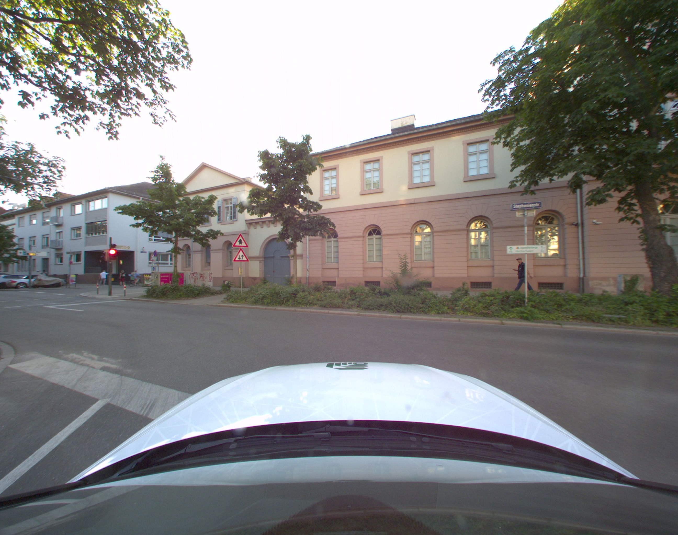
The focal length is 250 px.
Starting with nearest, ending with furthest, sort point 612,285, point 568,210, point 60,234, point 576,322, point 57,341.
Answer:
point 57,341
point 576,322
point 612,285
point 568,210
point 60,234

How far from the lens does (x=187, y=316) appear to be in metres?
9.05

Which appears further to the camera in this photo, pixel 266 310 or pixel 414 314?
pixel 266 310

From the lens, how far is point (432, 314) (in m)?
8.60

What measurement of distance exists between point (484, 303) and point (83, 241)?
4295cm

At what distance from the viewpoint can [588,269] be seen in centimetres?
1171

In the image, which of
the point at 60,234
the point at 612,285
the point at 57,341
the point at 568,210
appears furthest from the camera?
the point at 60,234

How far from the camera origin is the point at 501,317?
25.9 feet

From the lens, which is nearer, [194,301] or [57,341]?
[57,341]

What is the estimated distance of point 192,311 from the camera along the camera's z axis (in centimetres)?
1047

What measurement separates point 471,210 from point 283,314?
37.7ft

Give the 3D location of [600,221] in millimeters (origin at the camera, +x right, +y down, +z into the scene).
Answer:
(11586, -1998, 11450)

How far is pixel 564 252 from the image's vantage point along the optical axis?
12.6 metres

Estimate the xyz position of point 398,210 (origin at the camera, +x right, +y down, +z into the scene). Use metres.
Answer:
(3.40, -3.36, 15.67)

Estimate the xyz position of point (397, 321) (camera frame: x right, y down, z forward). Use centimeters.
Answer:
(171, 174, 802)

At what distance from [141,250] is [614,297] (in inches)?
1624

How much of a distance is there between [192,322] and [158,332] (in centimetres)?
135

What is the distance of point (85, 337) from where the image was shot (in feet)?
20.1

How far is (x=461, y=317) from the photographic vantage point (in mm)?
8041

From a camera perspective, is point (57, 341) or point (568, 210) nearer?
point (57, 341)

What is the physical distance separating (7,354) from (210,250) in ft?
59.4

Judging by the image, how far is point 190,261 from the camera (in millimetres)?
23363

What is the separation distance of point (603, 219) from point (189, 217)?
20281 mm
